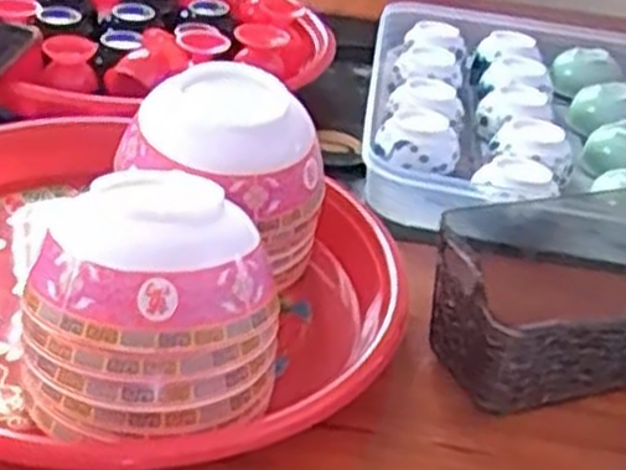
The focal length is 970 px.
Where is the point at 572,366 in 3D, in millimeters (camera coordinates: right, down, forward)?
(120, 61, 462)

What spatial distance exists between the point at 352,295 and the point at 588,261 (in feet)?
0.514

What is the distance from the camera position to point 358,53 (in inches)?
35.89

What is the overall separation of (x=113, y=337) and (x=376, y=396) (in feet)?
0.494

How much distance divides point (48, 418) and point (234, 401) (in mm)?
80

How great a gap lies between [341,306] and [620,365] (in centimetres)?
16.4

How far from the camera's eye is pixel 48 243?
40.3cm

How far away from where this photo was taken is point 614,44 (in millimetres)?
887

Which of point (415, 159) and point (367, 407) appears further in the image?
point (415, 159)

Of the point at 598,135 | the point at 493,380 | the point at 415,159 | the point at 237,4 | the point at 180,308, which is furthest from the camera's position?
the point at 237,4

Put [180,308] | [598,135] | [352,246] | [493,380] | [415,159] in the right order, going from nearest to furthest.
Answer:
[180,308], [493,380], [352,246], [415,159], [598,135]

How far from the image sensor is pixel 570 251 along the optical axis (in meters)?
0.616

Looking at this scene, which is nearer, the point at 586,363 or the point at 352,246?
the point at 586,363

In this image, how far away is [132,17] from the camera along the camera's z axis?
30.03 inches

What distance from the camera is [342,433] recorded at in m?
0.452

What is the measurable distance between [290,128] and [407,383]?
0.144m

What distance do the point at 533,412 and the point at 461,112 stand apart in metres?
0.317

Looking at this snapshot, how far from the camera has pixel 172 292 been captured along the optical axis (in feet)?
1.269

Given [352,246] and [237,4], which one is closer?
[352,246]

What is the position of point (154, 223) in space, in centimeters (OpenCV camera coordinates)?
(-6.6, -0.5, 39.8)

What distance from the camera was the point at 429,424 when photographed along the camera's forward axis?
1.523 feet

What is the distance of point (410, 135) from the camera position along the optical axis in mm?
664

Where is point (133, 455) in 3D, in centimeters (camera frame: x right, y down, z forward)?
(-7.4, 9.1, 39.9)
